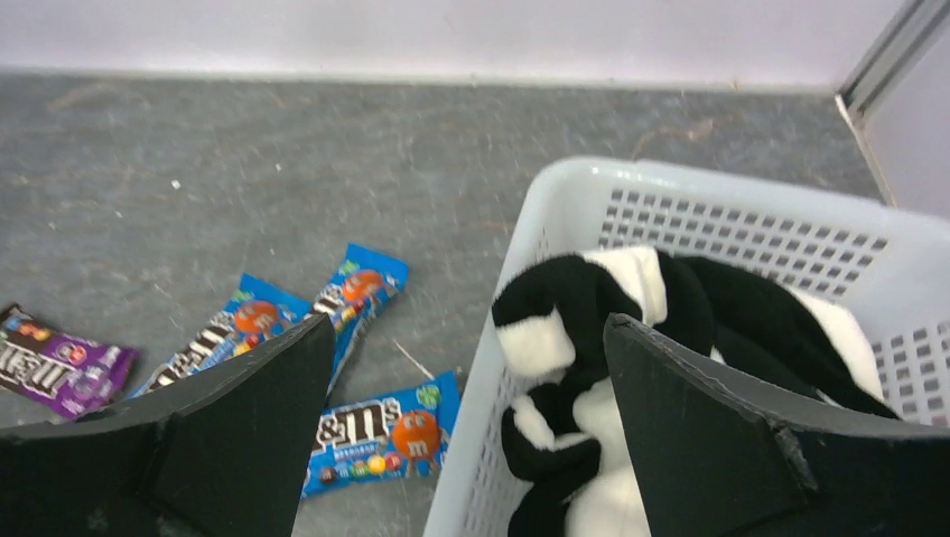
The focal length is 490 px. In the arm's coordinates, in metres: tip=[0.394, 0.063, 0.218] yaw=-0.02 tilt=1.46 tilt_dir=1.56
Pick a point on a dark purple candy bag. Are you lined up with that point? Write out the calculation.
Dark purple candy bag: pixel (64, 369)
Spot straight below the gripper: (478, 414)
Offset right in the image ≈ -0.298 m
Offset up in the image ≈ 0.059 m
Image right, in the arm's axes = (cos(yaw), sin(yaw)) = (cos(-0.02), sin(-0.02)) = (1.000, -0.020)
Image up, in the arm's axes = (-sin(yaw), cos(yaw)) = (0.020, 1.000)
Move = offset right × image right + offset up × image up = -0.298 × (1.000, -0.020) + 0.059 × (0.020, 1.000) = (-0.297, 0.065) m
Goal = tip + move = (0.394, 0.063) + (-0.297, 0.065) = (0.097, 0.128) m
Length of the move = √((-0.297)² + 0.065²) = 0.304 m
Lined up (within 0.02 m)? 0.304 ≥ 0.02, so no
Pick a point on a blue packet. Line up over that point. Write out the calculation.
Blue packet: pixel (381, 441)
Spot straight below the gripper: (478, 414)
Offset right in the image ≈ -0.063 m
Offset up in the image ≈ 0.008 m, after correcting for the viewing angle (in raw pixels, the point is below the landing spot)
Image right, in the arm's axes = (cos(yaw), sin(yaw)) = (cos(-0.02), sin(-0.02)) = (1.000, -0.020)
Image up, in the arm's axes = (-sin(yaw), cos(yaw)) = (0.020, 1.000)
Move = offset right × image right + offset up × image up = -0.063 × (1.000, -0.020) + 0.008 × (0.020, 1.000) = (-0.063, 0.009) m
Goal = tip + move = (0.394, 0.063) + (-0.063, 0.009) = (0.331, 0.072) m
Length of the move = √((-0.063)² + 0.009²) = 0.064 m
Lined up before moving (within 0.02 m)? 0.064 ≥ 0.02, so no
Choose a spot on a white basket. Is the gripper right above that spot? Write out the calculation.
White basket: pixel (862, 252)
Spot straight below the gripper: (478, 414)
Offset right in the image ≈ 0.234 m
Offset up in the image ≈ 0.102 m
Image right, in the arm's axes = (cos(yaw), sin(yaw)) = (cos(-0.02), sin(-0.02)) = (1.000, -0.020)
Image up, in the arm's axes = (-sin(yaw), cos(yaw)) = (0.020, 1.000)
Move = offset right × image right + offset up × image up = 0.234 × (1.000, -0.020) + 0.102 × (0.020, 1.000) = (0.236, 0.097) m
Goal = tip + move = (0.394, 0.063) + (0.236, 0.097) = (0.630, 0.160) m
Length of the move = √(0.236² + 0.097²) = 0.255 m
Lined up (within 0.02 m)? 0.255 ≥ 0.02, so no
